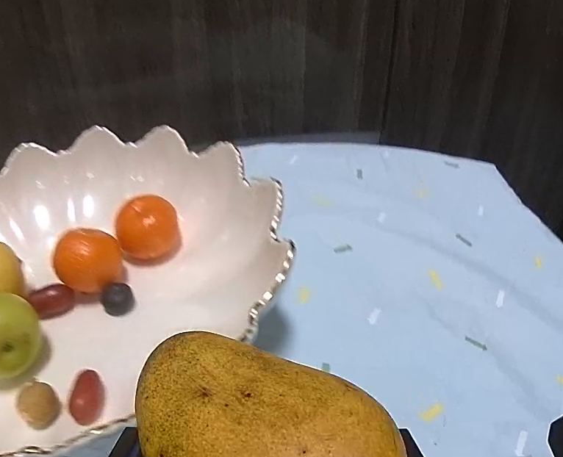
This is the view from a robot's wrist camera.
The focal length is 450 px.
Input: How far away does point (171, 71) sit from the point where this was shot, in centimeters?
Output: about 51.1 cm
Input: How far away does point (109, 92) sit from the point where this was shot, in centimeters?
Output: about 50.5 cm
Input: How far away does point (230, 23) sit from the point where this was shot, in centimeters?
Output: about 49.4 cm
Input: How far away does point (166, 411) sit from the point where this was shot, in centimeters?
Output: about 9.4 cm
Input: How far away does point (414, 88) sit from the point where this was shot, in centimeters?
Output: about 59.4 cm
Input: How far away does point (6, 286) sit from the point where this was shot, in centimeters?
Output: about 23.7 cm
